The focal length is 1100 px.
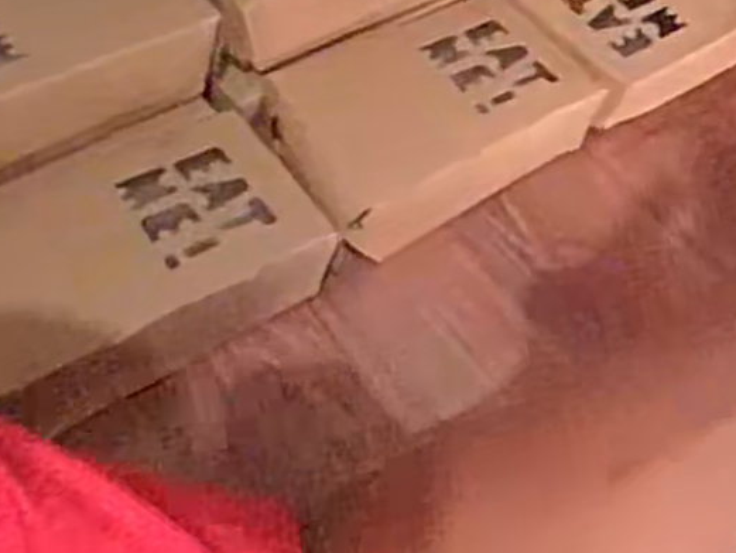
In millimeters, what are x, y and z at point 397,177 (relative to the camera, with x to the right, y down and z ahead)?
(13, -45, 494)

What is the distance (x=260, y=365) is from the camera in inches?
19.62

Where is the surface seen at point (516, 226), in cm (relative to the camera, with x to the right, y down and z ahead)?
(7.4, -2.5, 54.5)

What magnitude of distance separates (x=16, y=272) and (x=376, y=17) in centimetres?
20.7

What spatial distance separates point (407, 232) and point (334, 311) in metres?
0.050

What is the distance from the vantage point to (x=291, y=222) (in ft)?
1.567

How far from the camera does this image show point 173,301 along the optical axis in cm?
45.7

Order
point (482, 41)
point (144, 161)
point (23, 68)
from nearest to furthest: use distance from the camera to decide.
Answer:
point (23, 68) → point (144, 161) → point (482, 41)

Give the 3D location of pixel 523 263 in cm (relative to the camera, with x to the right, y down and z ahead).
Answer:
(7.6, -0.6, 53.7)

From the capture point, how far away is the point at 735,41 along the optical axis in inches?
22.06

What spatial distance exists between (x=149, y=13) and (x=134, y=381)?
0.156 metres

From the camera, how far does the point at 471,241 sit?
54.0cm

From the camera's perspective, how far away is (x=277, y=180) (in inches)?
19.55

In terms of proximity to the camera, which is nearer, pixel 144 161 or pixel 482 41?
pixel 144 161

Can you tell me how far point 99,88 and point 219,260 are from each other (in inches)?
3.45

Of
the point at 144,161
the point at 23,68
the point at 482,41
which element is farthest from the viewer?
the point at 482,41

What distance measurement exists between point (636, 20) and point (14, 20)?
0.305 meters

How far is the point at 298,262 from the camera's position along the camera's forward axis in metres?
0.477

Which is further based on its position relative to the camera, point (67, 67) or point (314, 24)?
point (314, 24)

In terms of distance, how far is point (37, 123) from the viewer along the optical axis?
46.1 centimetres

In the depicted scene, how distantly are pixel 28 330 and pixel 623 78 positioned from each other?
30.4 cm

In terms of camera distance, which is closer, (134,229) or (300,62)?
(134,229)

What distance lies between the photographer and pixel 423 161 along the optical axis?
1.638 ft
